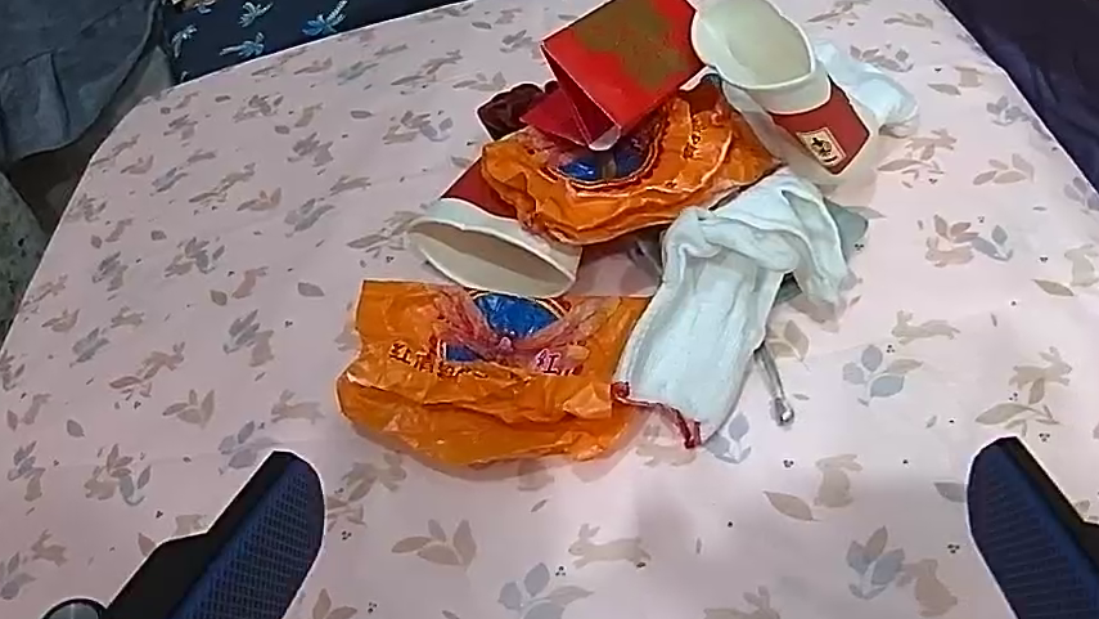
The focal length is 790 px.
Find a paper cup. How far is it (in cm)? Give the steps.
Pixel: (468, 233)
Opposite edges: (437, 200), (550, 295)
Span in pixels = sqrt((550 - 437)^2 + (295 - 200)^2) = 148 px
Physical span ≈ 7.2 cm
Depth = focal length * physical span / span in pixels = 790 * 7.2 / 148 = 38.4 cm
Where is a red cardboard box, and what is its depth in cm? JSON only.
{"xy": [625, 53], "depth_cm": 35.9}
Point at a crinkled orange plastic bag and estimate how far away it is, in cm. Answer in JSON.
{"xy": [468, 378], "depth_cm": 32.9}
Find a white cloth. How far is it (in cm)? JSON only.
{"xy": [689, 349], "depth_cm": 30.5}
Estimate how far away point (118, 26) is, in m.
0.854
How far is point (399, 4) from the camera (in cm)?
72.1
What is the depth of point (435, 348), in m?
0.359
